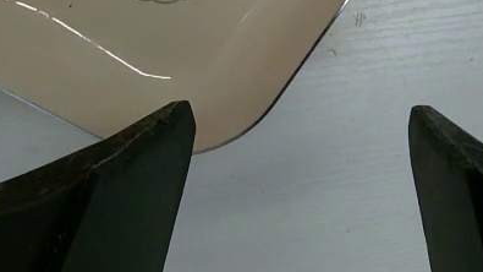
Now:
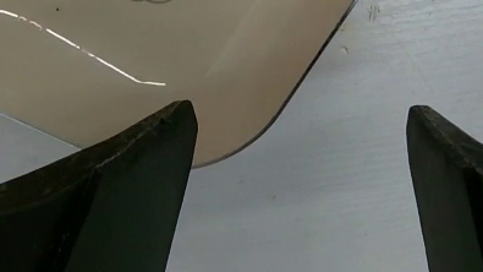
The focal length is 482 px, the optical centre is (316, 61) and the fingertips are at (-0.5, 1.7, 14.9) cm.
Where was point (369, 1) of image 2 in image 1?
[356, 9]
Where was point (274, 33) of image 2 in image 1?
[269, 33]
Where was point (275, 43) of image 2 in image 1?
[270, 42]
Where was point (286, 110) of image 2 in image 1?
[277, 106]
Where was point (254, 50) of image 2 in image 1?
[251, 49]
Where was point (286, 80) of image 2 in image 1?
[278, 77]
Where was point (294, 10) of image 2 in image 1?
[288, 12]
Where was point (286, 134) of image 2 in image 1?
[276, 130]
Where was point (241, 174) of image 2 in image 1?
[233, 168]
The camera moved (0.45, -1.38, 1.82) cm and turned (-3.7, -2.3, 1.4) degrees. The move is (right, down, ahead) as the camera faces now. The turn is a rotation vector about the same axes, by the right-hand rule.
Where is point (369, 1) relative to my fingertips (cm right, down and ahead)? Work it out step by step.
In image 1: (356, 9)
Lens distortion: small
Corrected for the turn = (356, 9) rotated by (3.7, 2.3, -1.4) degrees = (374, -24)
Shift in y = -24 − 1 = -25 px
Pixels from centre = -24 − 61 = -85 px
Depth = (focal length × move down − pixels from centre × move ahead) ÷ shift = (482 × (-1.38) − (-85) × 1.82) ÷ (-25) = (-665.16 − (-154.7)) ÷ (-25) = -510.46 ÷ (-25) = 20.4 cm
Right of the camera = (x − centre x) × depth ÷ focal length = (369 − 316) × 20.4 ÷ 482 = 2.2 cm
Down from the camera = (y − centre y) × depth ÷ focal length = (1 − 61) × 20.4 ÷ 482 = -2.5 cm
Offset = (right, down, depth) − fingertips = (2.2, -2.5, 20.4) − (-0.5, 1.7, 14.9) = (2.7, -4.2, 5.5) cm
Would closing now pinch that exact spot? no
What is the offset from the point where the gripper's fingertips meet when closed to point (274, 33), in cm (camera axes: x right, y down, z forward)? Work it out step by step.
In image 1: (269, 33)
Lens distortion: small
Corrected for the turn = (269, 33) rotated by (3.7, 2.3, -1.4) degrees = (287, 3)
Shift in y = 3 − 33 = -30 px
Pixels from centre = 3 − 61 = -58 px
Depth = (focal length × move down − pixels from centre × move ahead) ÷ shift = (482 × (-1.38) − (-58) × 1.82) ÷ (-30) = (-665.16 − (-105.56)) ÷ (-30) = -559.6 ÷ (-30) = 18.7 cm
Right of the camera = (x − centre x) × depth ÷ focal length = (274 − 316) × 18.7 ÷ 482 = -1.6 cm
Down from the camera = (y − centre y) × depth ÷ focal length = (33 − 61) × 18.7 ÷ 482 = -1.1 cm
Offset = (right, down, depth) − fingertips = (-1.6, -1.1, 18.7) − (-0.5, 1.7, 14.9) = (-1.1, -2.8, 3.8) cm
Would closing now pinch that exact spot? no
